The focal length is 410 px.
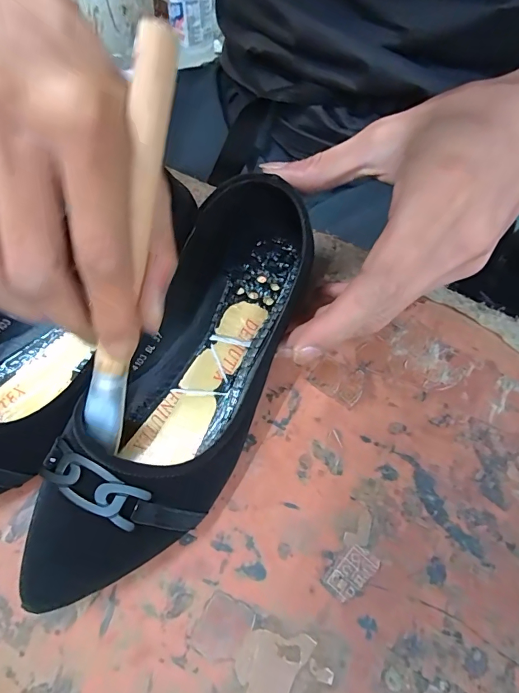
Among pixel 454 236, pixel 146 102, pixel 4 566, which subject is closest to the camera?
pixel 146 102

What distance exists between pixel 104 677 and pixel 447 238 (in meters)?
0.25

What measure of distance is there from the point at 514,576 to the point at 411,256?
166 millimetres

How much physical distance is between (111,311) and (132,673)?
16.9cm

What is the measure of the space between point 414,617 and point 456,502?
60 millimetres

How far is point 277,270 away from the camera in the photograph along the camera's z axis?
26.5 cm

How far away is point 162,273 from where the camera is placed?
0.577ft

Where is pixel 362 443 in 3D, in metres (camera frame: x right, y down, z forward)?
(0.056, 0.055, 0.229)

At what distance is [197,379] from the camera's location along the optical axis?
0.777ft

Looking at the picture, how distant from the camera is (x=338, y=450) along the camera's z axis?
0.23 m

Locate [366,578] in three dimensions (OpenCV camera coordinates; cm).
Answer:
(5.2, 11.6, 20.1)

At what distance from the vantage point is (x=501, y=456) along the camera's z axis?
228 millimetres

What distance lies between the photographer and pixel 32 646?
18.2cm

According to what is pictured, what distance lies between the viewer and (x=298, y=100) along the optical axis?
34.5cm

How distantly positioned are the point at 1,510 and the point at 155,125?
0.673 ft

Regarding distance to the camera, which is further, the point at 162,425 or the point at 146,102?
the point at 162,425

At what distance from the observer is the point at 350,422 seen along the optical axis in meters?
0.23

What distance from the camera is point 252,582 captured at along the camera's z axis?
19.8 centimetres

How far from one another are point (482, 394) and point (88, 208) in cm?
22.6

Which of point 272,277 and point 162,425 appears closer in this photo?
point 162,425

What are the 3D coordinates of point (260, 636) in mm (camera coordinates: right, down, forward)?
(0, 139, 188)

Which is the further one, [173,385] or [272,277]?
[272,277]

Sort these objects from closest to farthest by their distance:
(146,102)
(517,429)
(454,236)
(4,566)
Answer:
(146,102) < (454,236) < (4,566) < (517,429)
